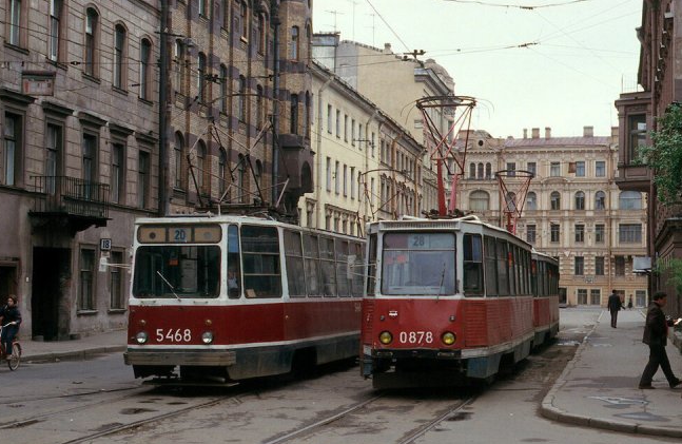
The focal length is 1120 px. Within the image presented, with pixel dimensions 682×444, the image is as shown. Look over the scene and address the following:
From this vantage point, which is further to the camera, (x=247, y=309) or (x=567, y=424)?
(x=247, y=309)

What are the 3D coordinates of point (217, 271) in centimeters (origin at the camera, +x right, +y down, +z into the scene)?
(-193, 77, 1742)

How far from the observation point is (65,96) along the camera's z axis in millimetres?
33857

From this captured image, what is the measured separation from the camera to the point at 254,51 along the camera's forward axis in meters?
50.6

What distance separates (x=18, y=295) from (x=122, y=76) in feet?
32.3

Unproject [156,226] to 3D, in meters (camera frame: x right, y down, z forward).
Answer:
(-2.92, 0.07, 17.64)

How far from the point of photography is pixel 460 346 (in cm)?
1701

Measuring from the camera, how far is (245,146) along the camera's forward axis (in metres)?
48.8

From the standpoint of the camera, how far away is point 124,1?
38082 mm

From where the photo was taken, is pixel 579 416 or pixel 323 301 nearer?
pixel 579 416

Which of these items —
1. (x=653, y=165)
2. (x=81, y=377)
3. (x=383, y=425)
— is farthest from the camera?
(x=653, y=165)

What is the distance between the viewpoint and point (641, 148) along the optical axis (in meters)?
30.5

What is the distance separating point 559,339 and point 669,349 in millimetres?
9924

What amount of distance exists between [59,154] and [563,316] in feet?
157

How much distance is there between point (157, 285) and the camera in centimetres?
1752

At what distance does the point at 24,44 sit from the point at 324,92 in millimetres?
30331

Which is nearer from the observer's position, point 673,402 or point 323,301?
point 673,402

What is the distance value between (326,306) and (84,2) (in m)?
17.5

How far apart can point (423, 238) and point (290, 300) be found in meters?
3.02

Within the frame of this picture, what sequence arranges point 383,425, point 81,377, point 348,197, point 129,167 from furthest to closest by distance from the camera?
point 348,197
point 129,167
point 81,377
point 383,425

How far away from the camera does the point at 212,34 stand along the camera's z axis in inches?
1771

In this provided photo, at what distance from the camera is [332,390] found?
19020 millimetres

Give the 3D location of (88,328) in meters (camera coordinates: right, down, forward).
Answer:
(-8.11, 3.41, 35.72)
